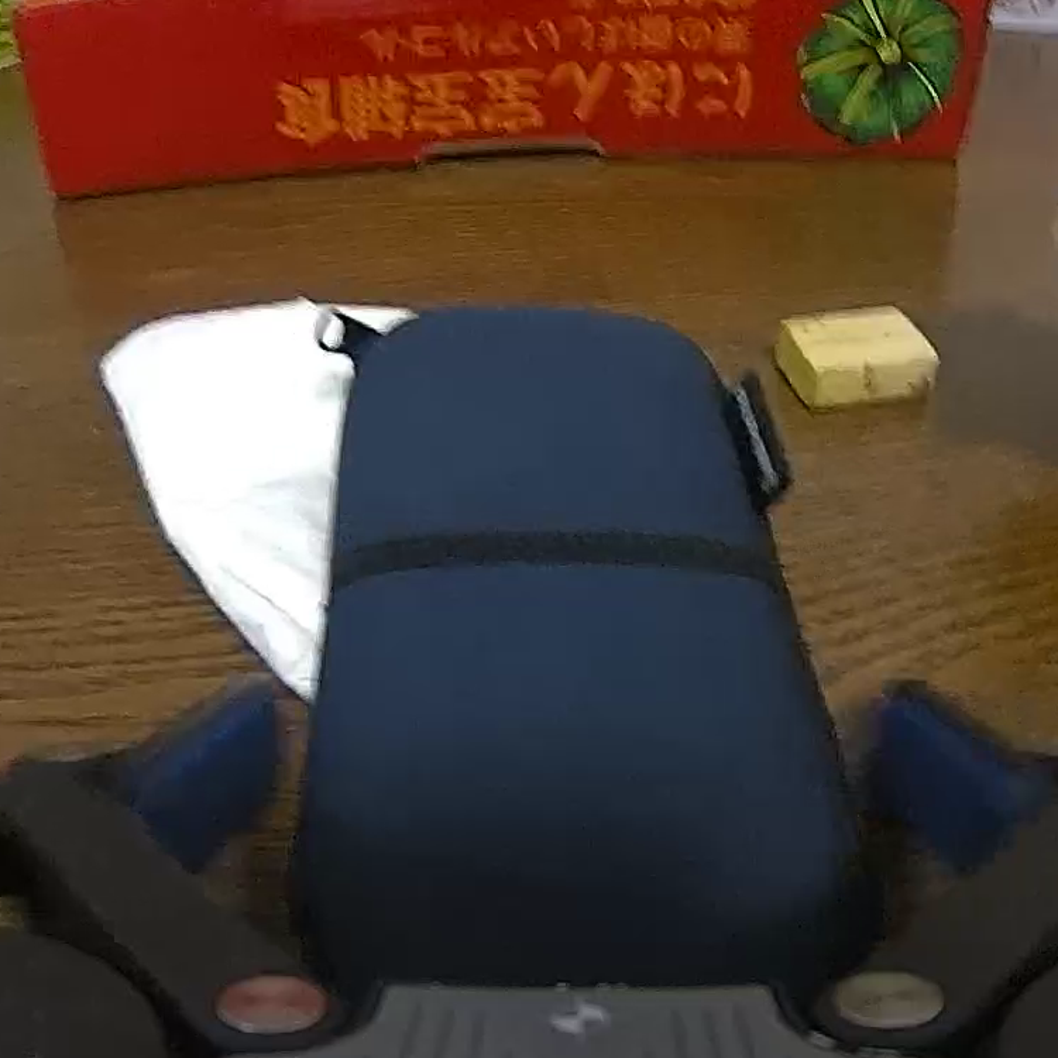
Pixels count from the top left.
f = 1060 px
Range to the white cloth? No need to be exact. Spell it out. nineteen centimetres
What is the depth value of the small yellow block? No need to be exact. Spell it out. twenty-three centimetres
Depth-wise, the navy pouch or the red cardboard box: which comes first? the navy pouch
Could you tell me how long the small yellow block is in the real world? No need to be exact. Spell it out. four centimetres
